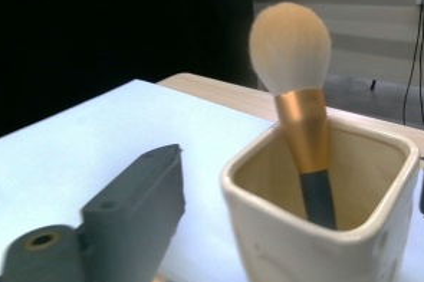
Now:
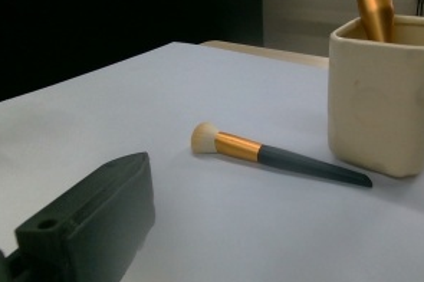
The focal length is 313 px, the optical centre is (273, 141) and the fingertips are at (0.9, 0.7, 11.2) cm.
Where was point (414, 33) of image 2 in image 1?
[356, 149]
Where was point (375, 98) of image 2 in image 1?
[283, 274]
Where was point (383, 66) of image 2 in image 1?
[283, 243]
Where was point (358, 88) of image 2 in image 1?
[260, 253]
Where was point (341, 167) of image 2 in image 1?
out of view
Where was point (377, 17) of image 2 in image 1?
[301, 131]
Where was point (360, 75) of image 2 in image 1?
[258, 240]
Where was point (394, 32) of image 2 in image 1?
[328, 146]
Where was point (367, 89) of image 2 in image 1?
[271, 260]
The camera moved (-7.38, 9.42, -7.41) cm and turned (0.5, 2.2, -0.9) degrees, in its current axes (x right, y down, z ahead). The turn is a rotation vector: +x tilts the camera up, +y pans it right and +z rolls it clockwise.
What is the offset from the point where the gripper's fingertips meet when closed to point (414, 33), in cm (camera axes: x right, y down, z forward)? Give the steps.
Same point in image 1: (356, 149)
Lens distortion: small
With the camera's turn undone = (356, 149) rotated by (-0.5, -2.2, 0.9) degrees = (343, 153)
Shift in y = 153 − 33 = 120 px
Pixels from centre = 153 − 141 = 12 px
Depth = (focal length × move down − pixels from centre × move ahead) / shift = (313 × 9.42 − 12 × (-7.41)) / 120 = (2948.46 − (-88.92)) / 120 = 3037.38 / 120 = 25.3 cm
Right of the camera = (x − centre x) × depth / focal length = (414 − 273) × 25.3 / 313 = 11.4 cm
Down from the camera = (y − centre y) × depth / focal length = (33 − 141) × 25.3 / 313 = -8.7 cm
From the fingertips = (right, down, depth) − fingertips = (11.4, -8.7, 25.3) − (0.9, 0.7, 11.2) = (10.5, -9.4, 14.1) cm
Would the fingertips close on that exact spot? no
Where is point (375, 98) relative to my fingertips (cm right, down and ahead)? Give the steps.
Same point in image 1: (283, 274)
Lens distortion: small
With the camera's turn undone = (283, 274) rotated by (-0.5, -2.2, 0.9) degrees = (269, 277)
Shift in y = 277 − 98 = 179 px
Pixels from centre = 277 − 141 = 136 px
Depth = (focal length × move down − pixels from centre × move ahead) / shift = (313 × 9.42 − 136 × (-7.41)) / 179 = (2948.46 − (-1007.76)) / 179 = 3956.22 / 179 = 22.1 cm
Right of the camera = (x − centre x) × depth / focal length = (375 − 273) × 22.1 / 313 = 7.2 cm
Down from the camera = (y − centre y) × depth / focal length = (98 − 141) × 22.1 / 313 = -3.0 cm
From the fingertips = (right, down, depth) − fingertips = (7.2, -3.0, 22.1) − (0.9, 0.7, 11.2) = (6.3, -3.7, 10.9) cm
Would the fingertips close on that exact spot? no
